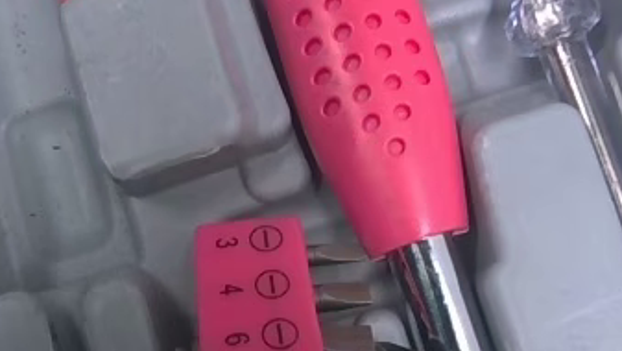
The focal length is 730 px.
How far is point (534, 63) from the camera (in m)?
0.113
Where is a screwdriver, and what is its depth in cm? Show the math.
Pixel: (358, 60)
Endpoints: (306, 135), (447, 90)
Size in the image = √((447 - 306)² + (135 - 90)²) = 148 px
Physical size ≈ 2.1 cm
Distance from the camera = focal length · physical size / size in the image = 730 · 2.1 / 148 = 10.4 cm
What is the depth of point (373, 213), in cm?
10.5
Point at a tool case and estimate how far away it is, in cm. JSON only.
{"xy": [59, 139], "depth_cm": 12.1}
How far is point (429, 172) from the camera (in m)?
0.103
